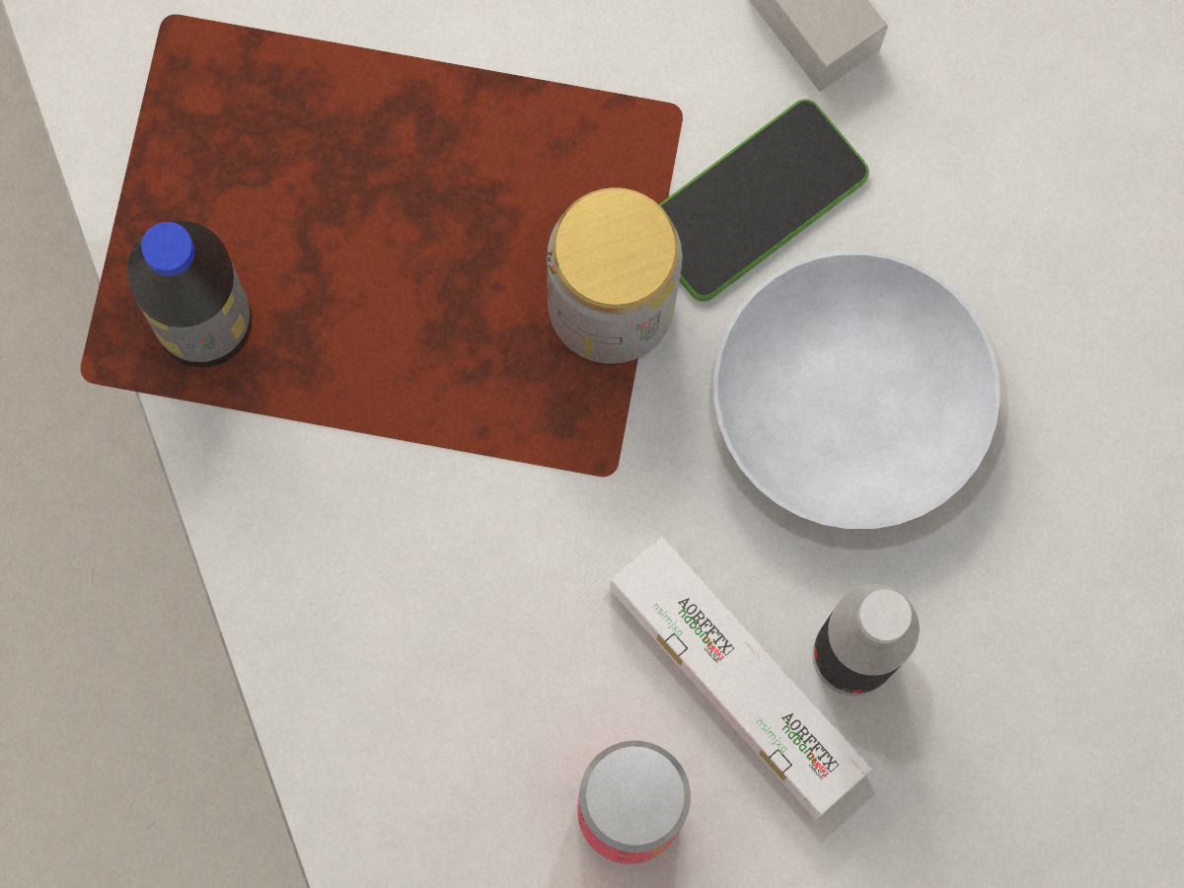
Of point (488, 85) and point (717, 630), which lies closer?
point (717, 630)

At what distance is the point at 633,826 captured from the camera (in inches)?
61.21

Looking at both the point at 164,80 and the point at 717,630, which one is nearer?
the point at 717,630

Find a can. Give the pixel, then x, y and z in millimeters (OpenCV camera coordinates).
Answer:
[632, 801], at (24, 211, 1558)

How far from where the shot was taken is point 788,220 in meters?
1.754

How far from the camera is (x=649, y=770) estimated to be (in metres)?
1.562

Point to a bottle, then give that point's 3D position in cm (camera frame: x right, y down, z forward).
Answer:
(189, 293), at (-24.4, -9.1, 160.4)

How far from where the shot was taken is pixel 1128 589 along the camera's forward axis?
1713 millimetres

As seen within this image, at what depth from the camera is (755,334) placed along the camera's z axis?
172.3cm

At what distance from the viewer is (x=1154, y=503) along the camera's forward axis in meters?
1.726

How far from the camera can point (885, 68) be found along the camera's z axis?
1.788 m

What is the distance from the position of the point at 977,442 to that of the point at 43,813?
1094 mm

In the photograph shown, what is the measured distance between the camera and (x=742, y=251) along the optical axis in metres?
1.749

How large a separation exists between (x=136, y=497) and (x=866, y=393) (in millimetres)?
967

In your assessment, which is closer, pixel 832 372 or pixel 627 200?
pixel 627 200

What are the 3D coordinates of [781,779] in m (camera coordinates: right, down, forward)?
(0.121, 0.213, 1.675)

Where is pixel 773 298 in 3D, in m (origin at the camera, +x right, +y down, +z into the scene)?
(0.118, -0.095, 1.720)

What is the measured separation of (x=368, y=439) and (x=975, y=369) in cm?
39.8

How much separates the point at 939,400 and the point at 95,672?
1022 mm
